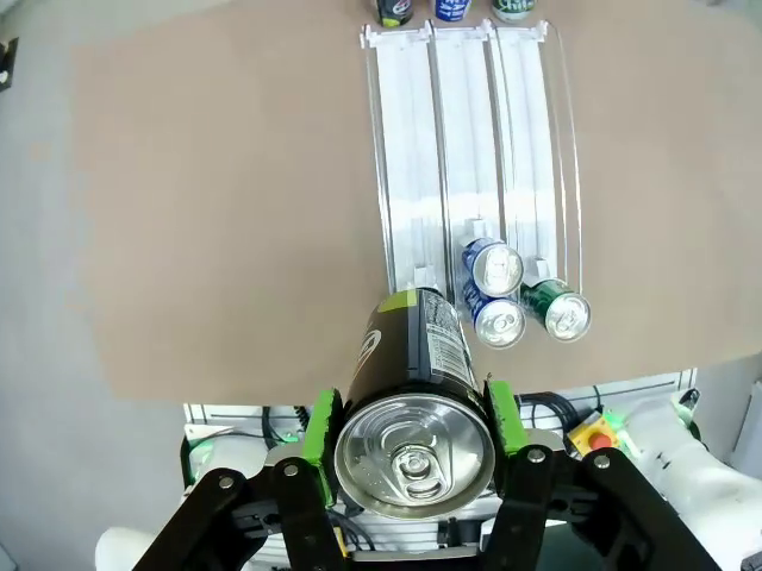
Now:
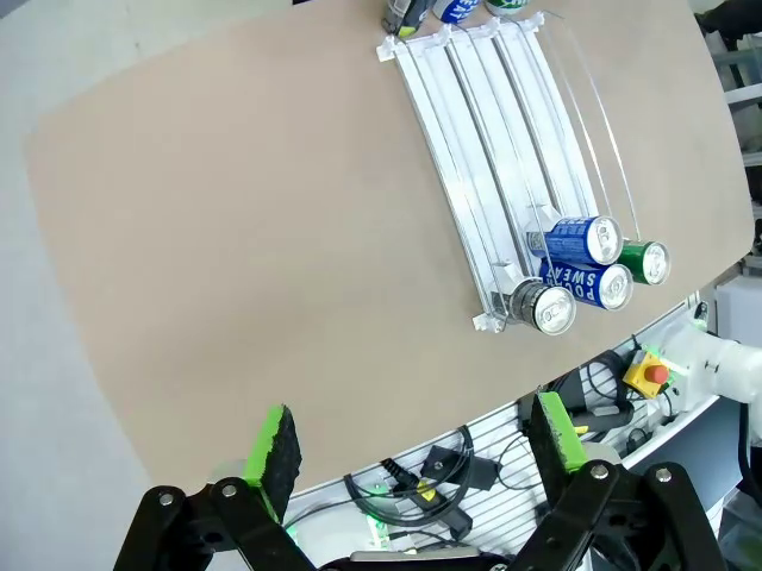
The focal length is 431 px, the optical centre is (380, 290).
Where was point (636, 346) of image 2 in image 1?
[597, 407]
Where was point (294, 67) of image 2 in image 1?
[283, 43]
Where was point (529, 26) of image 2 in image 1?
[533, 35]
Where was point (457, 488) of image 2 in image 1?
hidden
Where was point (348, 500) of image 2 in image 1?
[261, 435]
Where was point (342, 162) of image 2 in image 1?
[300, 135]
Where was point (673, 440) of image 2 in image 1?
hidden
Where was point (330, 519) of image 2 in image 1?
[240, 446]
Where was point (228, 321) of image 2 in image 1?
[180, 245]
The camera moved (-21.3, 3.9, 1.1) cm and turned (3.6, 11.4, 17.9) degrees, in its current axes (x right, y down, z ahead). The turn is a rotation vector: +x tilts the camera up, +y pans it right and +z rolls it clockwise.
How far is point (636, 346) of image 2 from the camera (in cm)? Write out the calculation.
Match in image 1: (597, 407)
Lens distortion: too large to triangulate
Estimated depth: about 79.1 cm
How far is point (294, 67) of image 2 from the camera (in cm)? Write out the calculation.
Match in image 1: (283, 43)
Lens distortion: too large to triangulate
Estimated depth: about 46.3 cm
